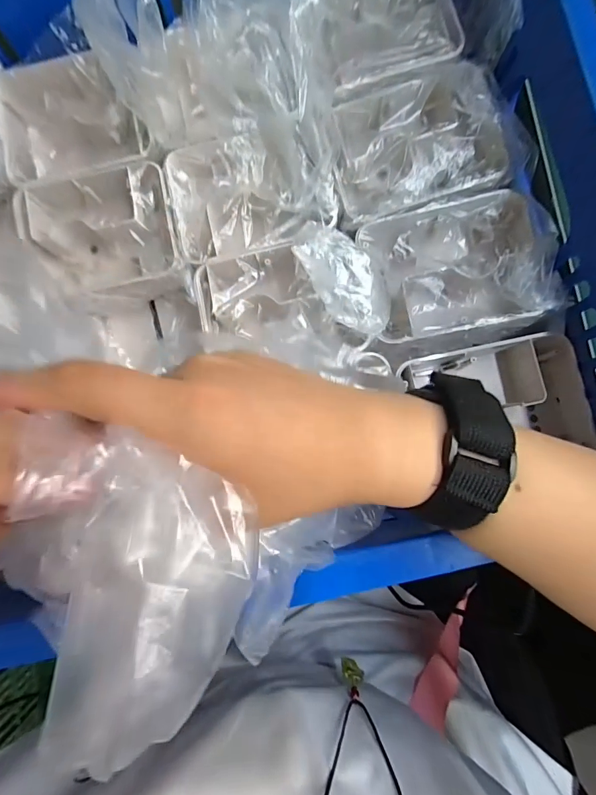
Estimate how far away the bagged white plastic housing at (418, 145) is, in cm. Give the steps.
Opposite edges: (335, 174), (516, 121)
Physical size ≈ 15.1 cm
Apparent size = √((516 - 335)² + (174 - 121)²) = 189 px
Focal length ≈ 390 px
Distance from the camera = focal length × physical size / apparent size = 390 × 15.1 / 189 = 31.2 cm
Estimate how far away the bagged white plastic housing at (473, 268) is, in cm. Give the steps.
Opposite edges: (384, 285), (557, 243)
Physical size ≈ 13.7 cm
Apparent size = √((557 - 384)² + (285 - 243)²) = 178 px
Distance from the camera = focal length × physical size / apparent size = 390 × 13.7 / 178 = 30.0 cm
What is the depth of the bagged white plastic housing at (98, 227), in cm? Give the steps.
Opposite edges: (17, 228), (173, 228)
Physical size ≈ 13.5 cm
Apparent size = 173 - 17 = 156 px
Distance from the camera = focal length × physical size / apparent size = 390 × 13.5 / 156 = 33.8 cm
